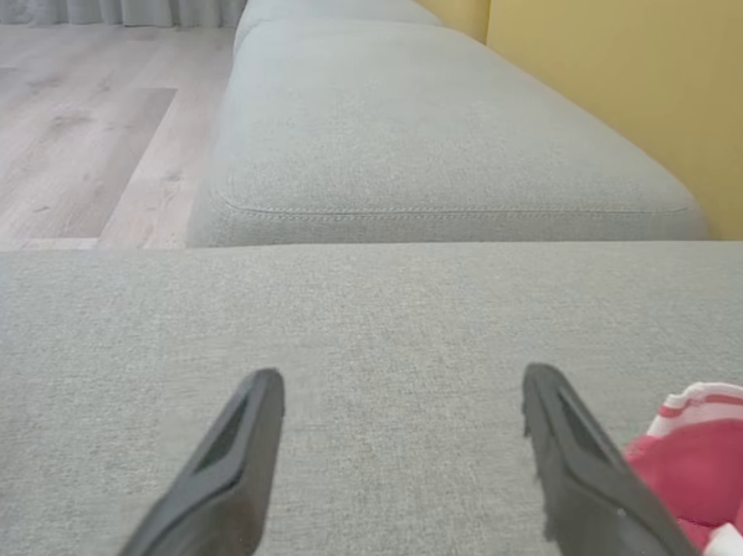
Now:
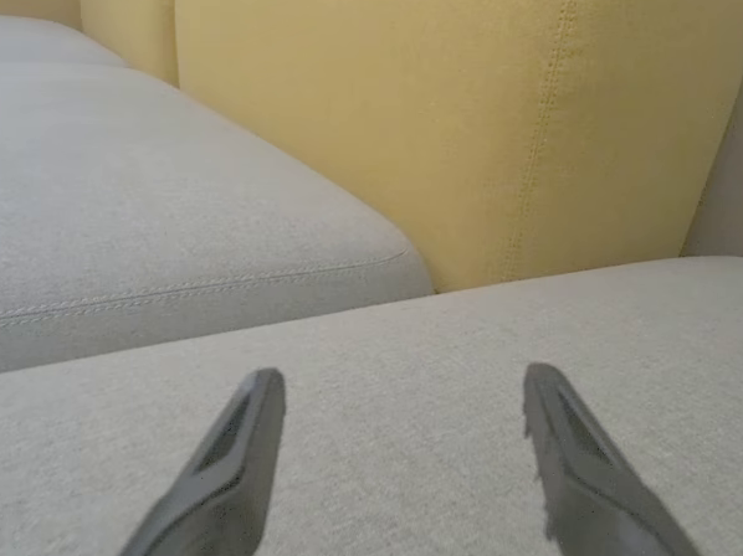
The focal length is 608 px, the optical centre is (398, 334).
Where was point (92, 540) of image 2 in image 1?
[505, 322]
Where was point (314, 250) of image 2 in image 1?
[614, 194]
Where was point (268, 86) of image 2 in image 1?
[578, 50]
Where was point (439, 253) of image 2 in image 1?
[720, 214]
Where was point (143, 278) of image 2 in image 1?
[484, 198]
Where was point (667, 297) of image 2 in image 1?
out of view
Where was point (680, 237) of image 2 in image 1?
out of view
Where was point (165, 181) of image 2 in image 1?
[498, 128]
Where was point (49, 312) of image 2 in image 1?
[421, 213]
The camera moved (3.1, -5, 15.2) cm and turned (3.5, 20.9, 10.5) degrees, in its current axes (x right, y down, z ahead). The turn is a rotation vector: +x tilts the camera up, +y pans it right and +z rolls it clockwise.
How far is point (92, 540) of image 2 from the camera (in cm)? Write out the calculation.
Same point in image 1: (505, 322)
Lens distortion: small
With the camera's turn undone = (505, 322) rotated by (-3.5, -20.9, -10.5) degrees = (281, 361)
Disparity in x = 281 - 92 = 189 px
Pixels from centre = 281 - 398 = -117 px
Depth = (focal length · move right - pixels from centre · move ahead) / disparity = (608 · 3.1 - (-117) · 15.2) / 189 = (1884.8 - (-1778.4)) / 189 = 3663.2 / 189 = 19.4 cm
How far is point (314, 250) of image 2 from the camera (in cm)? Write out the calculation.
Same point in image 1: (614, 194)
Lens distortion: small
With the camera's turn undone = (614, 194) rotated by (-3.5, -20.9, -10.5) degrees = (360, 224)
Disparity in x = 360 - 314 = 46 px
Pixels from centre = 360 - 398 = -38 px
Depth = (focal length · move right - pixels from centre · move ahead) / disparity = (608 · 3.1 - (-38) · 15.2) / 46 = (1884.8 - (-577.6)) / 46 = 2462.4 / 46 = 53.5 cm
